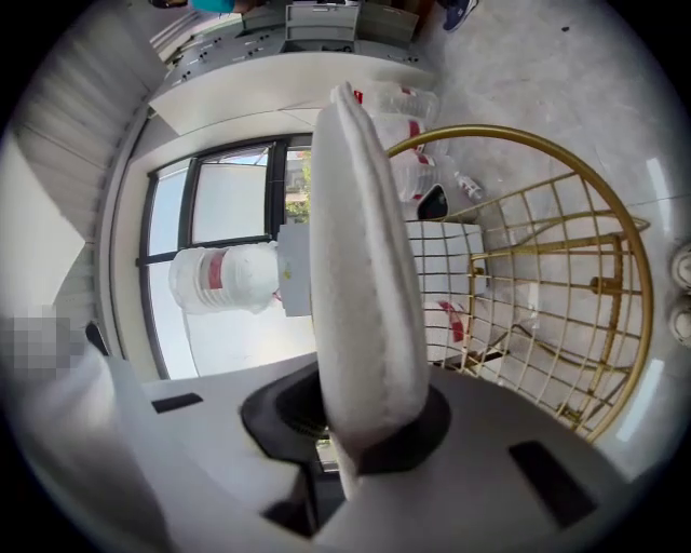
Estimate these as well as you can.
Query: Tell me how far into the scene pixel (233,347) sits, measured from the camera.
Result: As far as I can tell, pixel (233,347) is 104 centimetres from the camera.
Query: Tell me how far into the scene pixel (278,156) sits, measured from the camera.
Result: As far as I can tell, pixel (278,156) is 103 centimetres from the camera.
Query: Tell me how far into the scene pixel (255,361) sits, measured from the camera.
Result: As far as I can tell, pixel (255,361) is 106 centimetres from the camera.
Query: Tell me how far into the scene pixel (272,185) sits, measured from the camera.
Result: As far as I can tell, pixel (272,185) is 102 centimetres from the camera.
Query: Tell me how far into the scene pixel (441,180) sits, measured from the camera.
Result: As far as I can tell, pixel (441,180) is 66 centimetres from the camera.
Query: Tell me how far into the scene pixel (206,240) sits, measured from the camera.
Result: As far as I can tell, pixel (206,240) is 101 centimetres from the camera.
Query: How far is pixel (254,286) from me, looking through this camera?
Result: The camera is separated from pixel (254,286) by 50 centimetres.
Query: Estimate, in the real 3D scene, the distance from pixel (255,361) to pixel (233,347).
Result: A straight line from pixel (255,361) to pixel (233,347) would be 20 centimetres long.
